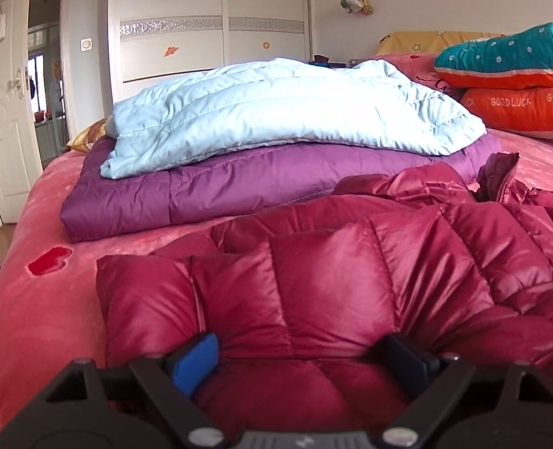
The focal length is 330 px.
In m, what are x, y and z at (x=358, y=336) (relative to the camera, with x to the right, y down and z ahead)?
(0.032, 0.044, 0.122)

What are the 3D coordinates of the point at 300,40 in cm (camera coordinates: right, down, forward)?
(15.6, -147.0, 233.2)

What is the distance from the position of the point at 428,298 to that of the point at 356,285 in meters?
0.034

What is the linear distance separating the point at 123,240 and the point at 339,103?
0.713ft

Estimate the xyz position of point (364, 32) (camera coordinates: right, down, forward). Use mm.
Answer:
(578, -1381, 1993)

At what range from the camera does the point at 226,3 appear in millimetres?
1954

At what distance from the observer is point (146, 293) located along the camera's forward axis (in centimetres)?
12.0

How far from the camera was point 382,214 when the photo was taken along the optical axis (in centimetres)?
16.3

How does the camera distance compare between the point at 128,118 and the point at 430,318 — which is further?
the point at 128,118

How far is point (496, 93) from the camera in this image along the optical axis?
0.967 metres

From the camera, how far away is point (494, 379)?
0.069 meters

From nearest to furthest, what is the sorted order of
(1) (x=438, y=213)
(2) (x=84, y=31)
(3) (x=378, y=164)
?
(1) (x=438, y=213) < (3) (x=378, y=164) < (2) (x=84, y=31)

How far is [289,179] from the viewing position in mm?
265

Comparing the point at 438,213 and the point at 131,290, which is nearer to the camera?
the point at 131,290

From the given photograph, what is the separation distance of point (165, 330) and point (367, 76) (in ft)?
1.500

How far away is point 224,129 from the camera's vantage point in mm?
254

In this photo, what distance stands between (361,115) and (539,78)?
1.024m

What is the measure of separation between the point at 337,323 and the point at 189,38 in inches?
90.68

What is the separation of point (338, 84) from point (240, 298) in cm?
24.9

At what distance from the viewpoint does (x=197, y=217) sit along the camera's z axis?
0.253 metres

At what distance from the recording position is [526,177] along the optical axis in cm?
43.1

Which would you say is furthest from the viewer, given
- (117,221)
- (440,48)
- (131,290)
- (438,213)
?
(440,48)
